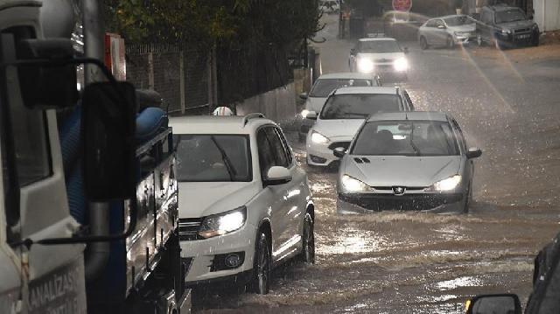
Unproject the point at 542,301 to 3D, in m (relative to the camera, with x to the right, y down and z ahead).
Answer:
(0.76, 0.42, 3.82)

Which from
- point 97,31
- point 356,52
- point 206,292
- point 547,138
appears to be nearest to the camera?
point 97,31

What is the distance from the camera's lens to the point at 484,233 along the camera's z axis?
15.8 m

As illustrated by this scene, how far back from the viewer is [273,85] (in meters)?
34.8

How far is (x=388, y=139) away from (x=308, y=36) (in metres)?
17.8

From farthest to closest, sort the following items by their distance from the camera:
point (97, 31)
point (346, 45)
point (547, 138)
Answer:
1. point (346, 45)
2. point (547, 138)
3. point (97, 31)

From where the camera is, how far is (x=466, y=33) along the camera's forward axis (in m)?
60.0

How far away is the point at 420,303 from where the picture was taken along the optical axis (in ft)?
38.0

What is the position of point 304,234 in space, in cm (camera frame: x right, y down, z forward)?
(24, 79, 1328)

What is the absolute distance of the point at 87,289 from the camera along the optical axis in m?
5.19

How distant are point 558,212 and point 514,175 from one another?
4.78 metres

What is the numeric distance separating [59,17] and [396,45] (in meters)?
41.9

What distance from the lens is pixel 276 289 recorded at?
1212 cm

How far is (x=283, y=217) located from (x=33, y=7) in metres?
8.02

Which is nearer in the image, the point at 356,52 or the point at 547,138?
the point at 547,138

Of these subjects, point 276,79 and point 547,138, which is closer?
point 547,138

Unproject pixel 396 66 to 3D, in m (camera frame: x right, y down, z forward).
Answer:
(4.04, -3.15, 45.28)

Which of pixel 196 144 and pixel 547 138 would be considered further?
pixel 547 138

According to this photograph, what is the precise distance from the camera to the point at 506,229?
16.2m

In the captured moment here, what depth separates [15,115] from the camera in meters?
4.07

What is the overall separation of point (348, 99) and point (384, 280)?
11210 mm

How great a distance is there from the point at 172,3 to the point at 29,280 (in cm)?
1819

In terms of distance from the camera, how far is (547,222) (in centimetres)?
1694
